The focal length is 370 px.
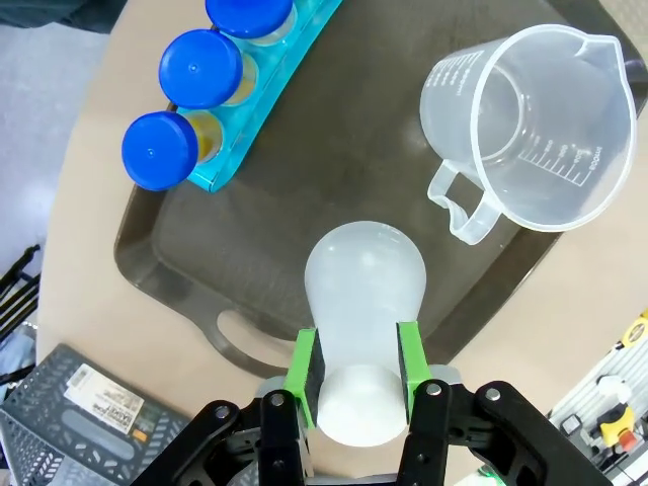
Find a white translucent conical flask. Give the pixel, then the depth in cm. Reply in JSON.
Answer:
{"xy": [365, 274], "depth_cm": 20.5}

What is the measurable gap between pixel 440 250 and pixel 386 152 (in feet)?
0.294

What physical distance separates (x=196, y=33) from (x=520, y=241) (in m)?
0.265

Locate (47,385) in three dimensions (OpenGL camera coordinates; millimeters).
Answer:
(-292, -143, -286)

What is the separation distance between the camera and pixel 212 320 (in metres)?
0.292

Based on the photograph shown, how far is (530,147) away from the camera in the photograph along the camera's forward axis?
0.758 feet

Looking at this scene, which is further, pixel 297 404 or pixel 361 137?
pixel 361 137

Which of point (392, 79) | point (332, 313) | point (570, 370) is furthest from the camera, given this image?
point (570, 370)

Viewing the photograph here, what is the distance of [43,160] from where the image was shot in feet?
3.742

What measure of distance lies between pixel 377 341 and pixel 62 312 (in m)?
0.357

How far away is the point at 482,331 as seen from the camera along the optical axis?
1.047 feet

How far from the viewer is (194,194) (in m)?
0.266

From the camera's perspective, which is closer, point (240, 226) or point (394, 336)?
point (394, 336)

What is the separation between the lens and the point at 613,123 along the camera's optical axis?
0.137 meters

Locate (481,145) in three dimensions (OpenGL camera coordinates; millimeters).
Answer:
(113, 75, -244)

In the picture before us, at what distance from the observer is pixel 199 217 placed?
10.78 inches

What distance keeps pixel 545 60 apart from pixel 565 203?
0.264 feet

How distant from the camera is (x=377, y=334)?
6.25 inches
